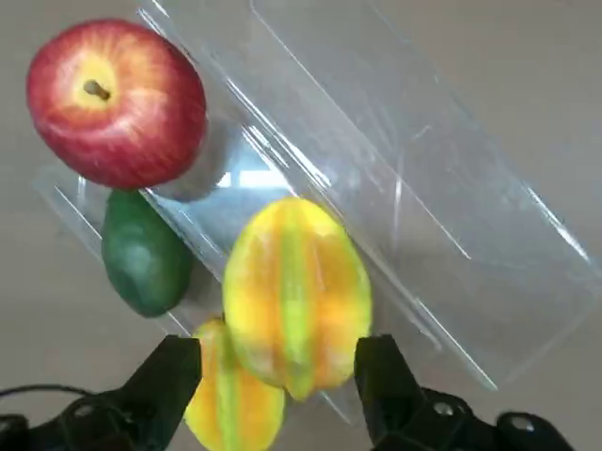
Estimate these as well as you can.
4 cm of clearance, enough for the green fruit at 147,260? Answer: no
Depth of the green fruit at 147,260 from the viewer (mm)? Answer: ~236 mm
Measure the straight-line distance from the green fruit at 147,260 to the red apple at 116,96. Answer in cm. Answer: ~11.4 cm
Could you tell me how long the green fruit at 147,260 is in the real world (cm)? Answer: ~7.5 cm
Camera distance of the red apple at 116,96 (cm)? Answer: ~15.4 cm
